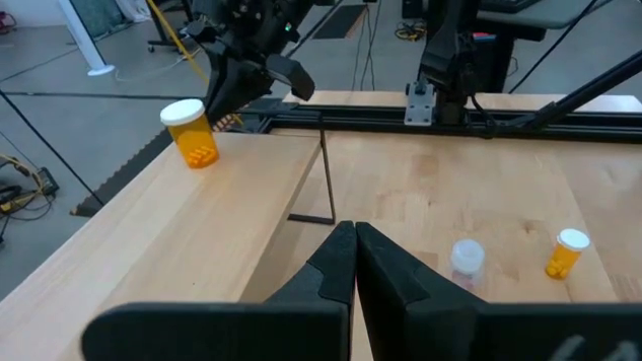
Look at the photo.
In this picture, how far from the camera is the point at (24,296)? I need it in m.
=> ~0.26 m
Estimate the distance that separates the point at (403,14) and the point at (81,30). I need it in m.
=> ~3.54 m
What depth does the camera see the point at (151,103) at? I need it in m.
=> ~2.93 m
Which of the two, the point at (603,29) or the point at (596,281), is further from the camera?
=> The point at (603,29)
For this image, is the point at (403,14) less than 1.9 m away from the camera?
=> No
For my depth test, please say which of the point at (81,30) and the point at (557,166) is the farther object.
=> The point at (81,30)
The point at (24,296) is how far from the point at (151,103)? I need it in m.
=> ~3.05 m
